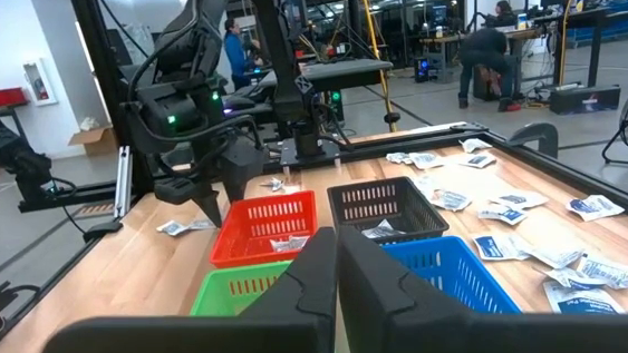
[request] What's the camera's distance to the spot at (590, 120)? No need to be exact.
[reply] Approximately 2.80 metres.
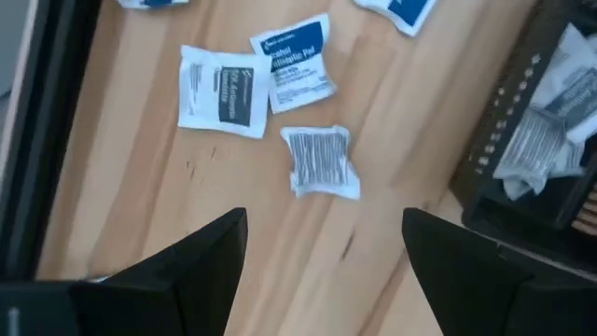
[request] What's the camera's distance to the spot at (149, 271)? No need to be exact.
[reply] Approximately 0.06 metres.
